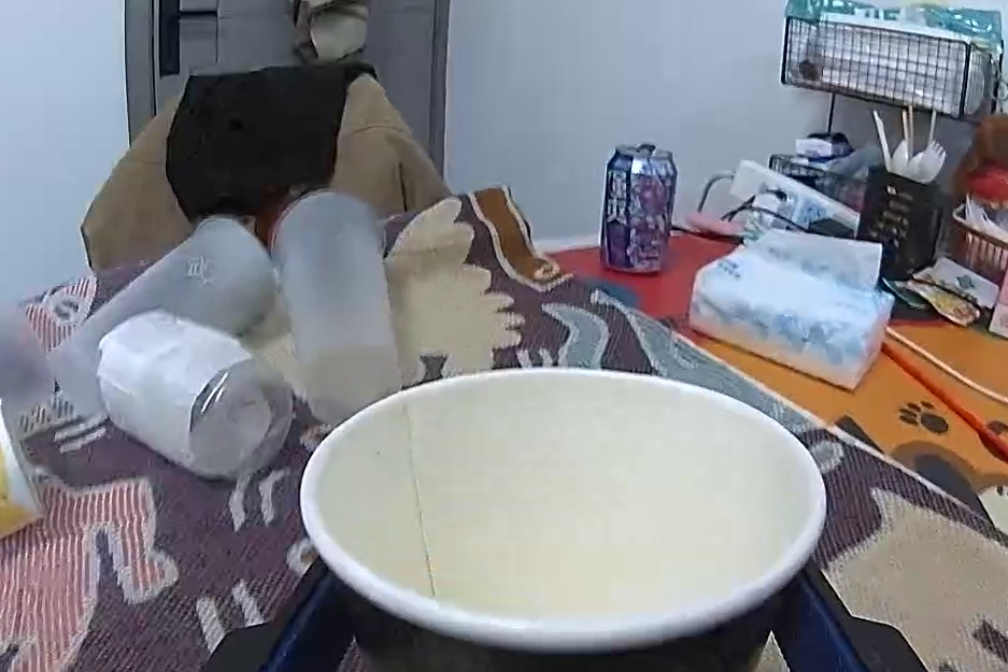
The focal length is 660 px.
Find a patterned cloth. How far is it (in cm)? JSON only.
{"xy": [55, 627], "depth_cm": 20.4}
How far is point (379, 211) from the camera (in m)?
0.87
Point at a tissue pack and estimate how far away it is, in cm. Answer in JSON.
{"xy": [792, 310], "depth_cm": 44.8}
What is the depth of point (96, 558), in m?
0.24
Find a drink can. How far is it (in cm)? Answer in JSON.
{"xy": [638, 208], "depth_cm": 57.9}
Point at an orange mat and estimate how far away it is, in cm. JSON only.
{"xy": [969, 401], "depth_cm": 44.9}
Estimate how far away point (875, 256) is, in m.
0.42
